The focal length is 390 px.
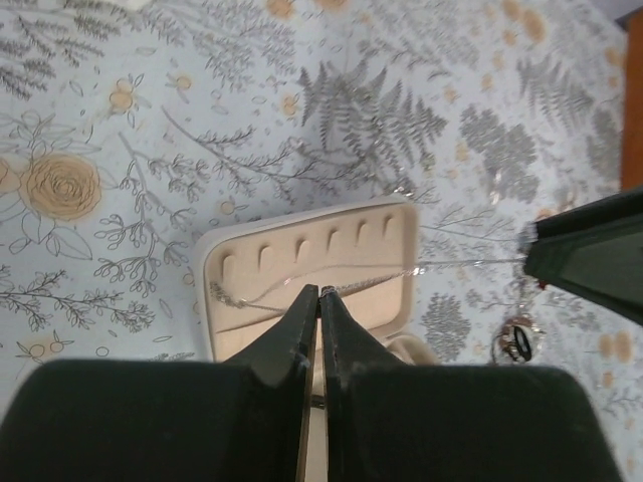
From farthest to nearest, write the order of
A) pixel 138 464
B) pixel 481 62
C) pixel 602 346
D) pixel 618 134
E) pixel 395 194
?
pixel 618 134 → pixel 602 346 → pixel 481 62 → pixel 395 194 → pixel 138 464

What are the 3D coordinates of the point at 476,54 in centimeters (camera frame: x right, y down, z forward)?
(16.2, -20.3, 41.0)

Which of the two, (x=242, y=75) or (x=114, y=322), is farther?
(x=242, y=75)

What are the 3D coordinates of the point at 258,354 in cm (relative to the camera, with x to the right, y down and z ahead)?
(-1.4, 2.3, 8.3)

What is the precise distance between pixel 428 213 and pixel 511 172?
0.438 ft

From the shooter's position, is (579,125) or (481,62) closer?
(481,62)

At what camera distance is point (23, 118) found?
0.219 metres

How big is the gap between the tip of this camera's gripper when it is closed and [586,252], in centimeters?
9.7

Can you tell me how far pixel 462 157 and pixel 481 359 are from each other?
196 millimetres

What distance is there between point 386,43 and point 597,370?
1.425 feet

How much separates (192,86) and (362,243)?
0.520 feet

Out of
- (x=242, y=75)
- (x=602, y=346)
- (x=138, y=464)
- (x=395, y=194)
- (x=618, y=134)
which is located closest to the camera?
(x=138, y=464)

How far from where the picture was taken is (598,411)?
446 mm

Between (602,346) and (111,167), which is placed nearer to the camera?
(111,167)

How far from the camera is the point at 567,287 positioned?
0.140 meters

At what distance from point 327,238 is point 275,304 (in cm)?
5.4

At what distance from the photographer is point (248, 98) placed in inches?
11.20

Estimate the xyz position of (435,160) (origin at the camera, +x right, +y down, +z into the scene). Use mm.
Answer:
(105, -81, 366)

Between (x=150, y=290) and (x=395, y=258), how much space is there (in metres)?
0.169

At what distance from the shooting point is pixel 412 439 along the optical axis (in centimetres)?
3.1

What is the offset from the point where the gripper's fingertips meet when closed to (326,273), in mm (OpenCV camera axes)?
(5, 0, 116)

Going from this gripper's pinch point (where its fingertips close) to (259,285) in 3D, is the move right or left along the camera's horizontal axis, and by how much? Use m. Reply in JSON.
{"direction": "left", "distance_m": 0.035}

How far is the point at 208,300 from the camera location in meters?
0.216

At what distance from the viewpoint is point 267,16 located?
29.9 centimetres

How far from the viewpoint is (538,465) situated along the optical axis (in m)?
0.030

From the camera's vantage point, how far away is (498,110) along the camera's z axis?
418mm

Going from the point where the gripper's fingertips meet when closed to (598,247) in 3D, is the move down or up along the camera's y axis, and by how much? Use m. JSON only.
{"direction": "up", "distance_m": 0.018}
